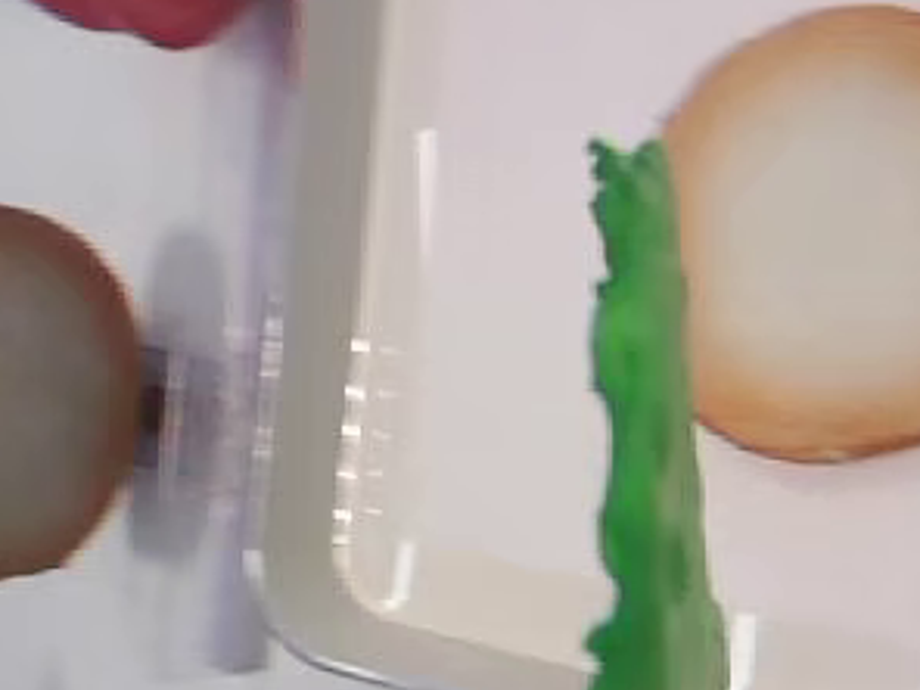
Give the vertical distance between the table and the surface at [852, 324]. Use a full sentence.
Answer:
The surface at [852, 324] is 0.8 inches above the table.
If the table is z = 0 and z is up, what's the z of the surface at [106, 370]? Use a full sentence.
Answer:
The surface at [106, 370] is 1.7 inches above the table.
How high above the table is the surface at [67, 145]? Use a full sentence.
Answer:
Relative to the table, the height of the surface at [67, 145] is 0.0 inches.
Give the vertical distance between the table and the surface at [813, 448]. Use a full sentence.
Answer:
The surface at [813, 448] is 0.6 inches above the table.
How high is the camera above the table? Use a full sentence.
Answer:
The camera is 13.0 inches above the table.
